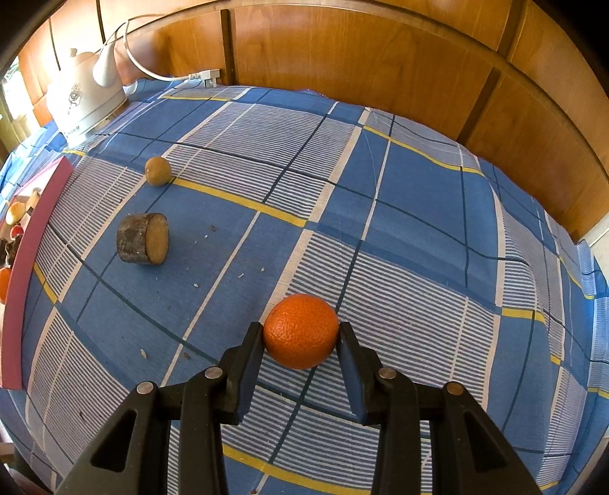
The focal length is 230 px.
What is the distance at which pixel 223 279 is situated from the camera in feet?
0.475

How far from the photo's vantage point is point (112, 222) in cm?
15.8

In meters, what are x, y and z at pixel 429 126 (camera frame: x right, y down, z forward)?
(0.190, -0.204, 0.259)

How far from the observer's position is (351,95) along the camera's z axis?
269 millimetres

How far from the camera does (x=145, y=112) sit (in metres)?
0.242

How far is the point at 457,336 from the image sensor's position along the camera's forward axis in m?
0.134

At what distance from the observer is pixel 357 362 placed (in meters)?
0.085

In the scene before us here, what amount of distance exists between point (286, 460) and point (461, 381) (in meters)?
0.125

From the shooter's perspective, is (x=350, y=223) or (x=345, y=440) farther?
(x=350, y=223)

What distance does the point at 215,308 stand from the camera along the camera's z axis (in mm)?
136

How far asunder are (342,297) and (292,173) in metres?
0.111

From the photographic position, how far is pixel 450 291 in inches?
5.82

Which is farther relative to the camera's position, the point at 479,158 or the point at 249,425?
the point at 479,158

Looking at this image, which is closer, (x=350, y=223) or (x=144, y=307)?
(x=144, y=307)

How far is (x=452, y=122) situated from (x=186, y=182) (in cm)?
34.9

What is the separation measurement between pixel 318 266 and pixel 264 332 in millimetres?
60

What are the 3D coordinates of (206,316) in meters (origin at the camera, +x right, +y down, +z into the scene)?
(-0.057, 0.031, 0.133)

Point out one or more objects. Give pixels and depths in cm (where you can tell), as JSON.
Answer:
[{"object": "wall panels", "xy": [381, 57]}, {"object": "round orange tangerine", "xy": [301, 330], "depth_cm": 10.3}, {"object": "blue checked tablecloth", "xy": [400, 213], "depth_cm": 17.5}, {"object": "cloth", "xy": [381, 236], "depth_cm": 16.4}]
